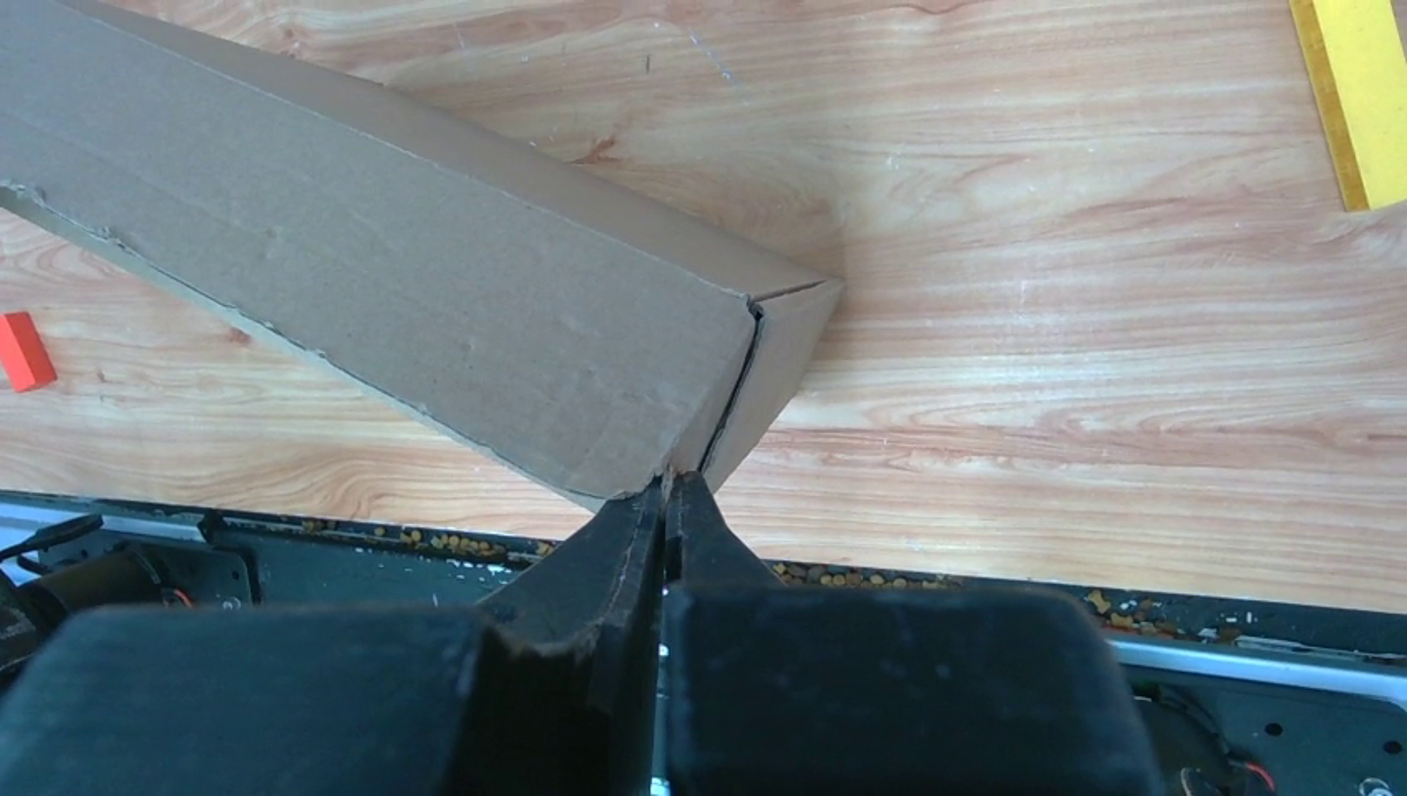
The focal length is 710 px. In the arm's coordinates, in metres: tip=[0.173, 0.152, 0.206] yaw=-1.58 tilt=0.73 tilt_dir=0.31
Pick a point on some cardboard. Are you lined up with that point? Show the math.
Cardboard: at (583, 330)
Spot straight below the gripper: (705, 445)
Offset right in the picture ≈ -0.025 m
Offset up in the picture ≈ 0.030 m
Picture right, in the arm's axes = (cos(yaw), sin(yaw)) = (cos(-1.58), sin(-1.58)) = (-0.009, -1.000)
Picture up, in the arm's axes = (-sin(yaw), cos(yaw)) = (1.000, -0.009)
Move = offset right * picture right + offset up * picture up = -0.025 * (-0.009, -1.000) + 0.030 * (1.000, -0.009) = (0.030, 0.025) m
Target = tip + move = (0.173, 0.152) + (0.030, 0.025) = (0.203, 0.177) m
Length of the move = sqrt(0.030^2 + 0.025^2) = 0.039 m
Lined up (within 0.02 m)? 0.039 >= 0.02, so no
